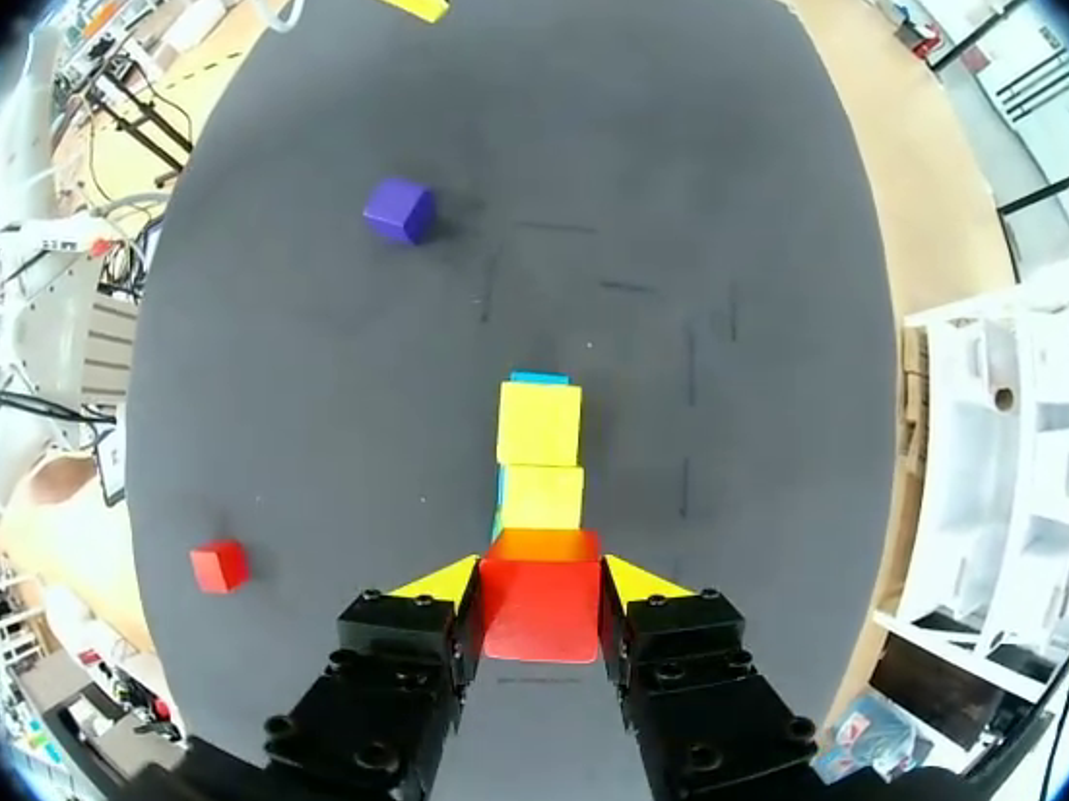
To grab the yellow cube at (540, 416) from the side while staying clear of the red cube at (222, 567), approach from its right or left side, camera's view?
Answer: Right
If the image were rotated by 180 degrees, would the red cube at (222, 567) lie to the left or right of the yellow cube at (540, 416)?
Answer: Right
